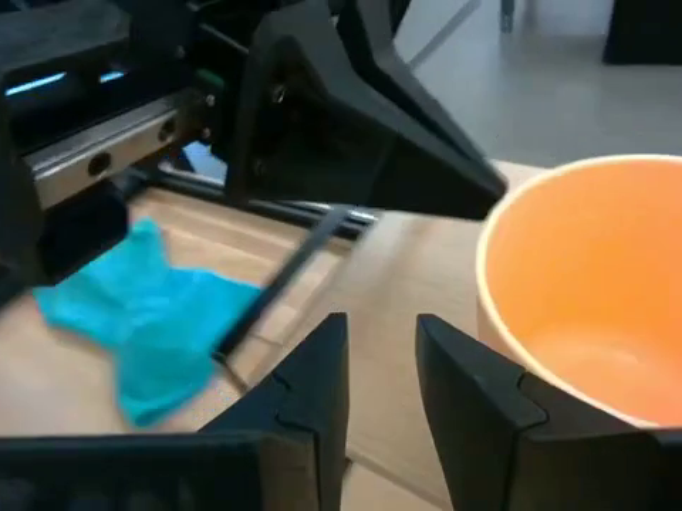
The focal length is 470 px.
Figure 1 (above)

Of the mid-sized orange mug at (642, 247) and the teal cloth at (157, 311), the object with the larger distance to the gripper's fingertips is the teal cloth.
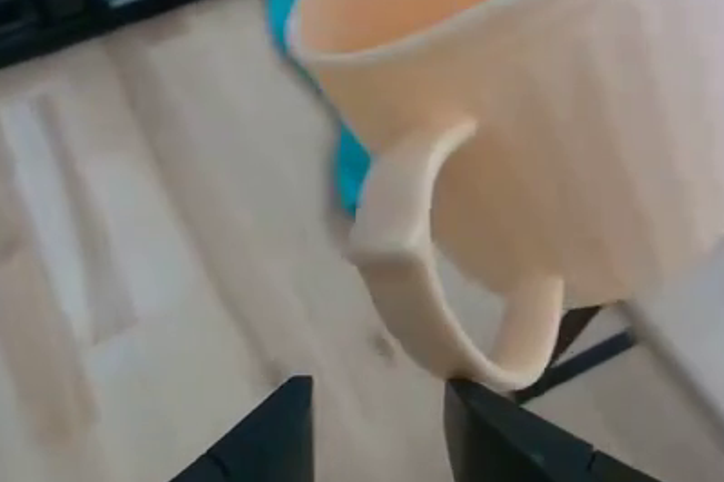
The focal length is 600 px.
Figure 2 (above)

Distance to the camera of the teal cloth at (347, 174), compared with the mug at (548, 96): farther.
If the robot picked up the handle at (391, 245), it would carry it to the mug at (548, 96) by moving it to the right in the frame.
